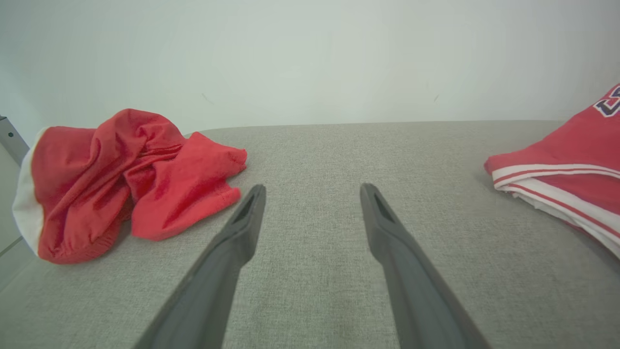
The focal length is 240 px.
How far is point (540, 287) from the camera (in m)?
0.174
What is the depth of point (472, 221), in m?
0.223
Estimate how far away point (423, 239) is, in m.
0.213
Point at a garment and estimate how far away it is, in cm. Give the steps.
Location: (113, 173)
Edge pixels: (113, 115), (142, 237)
Size in the image = √((142 − 113)² + (237 − 115)²) = 125 px
Actual size ≈ 12.2 cm
Distance = focal length × actual size ÷ size in the image = 240 × 12.2 ÷ 125 = 23.4 cm
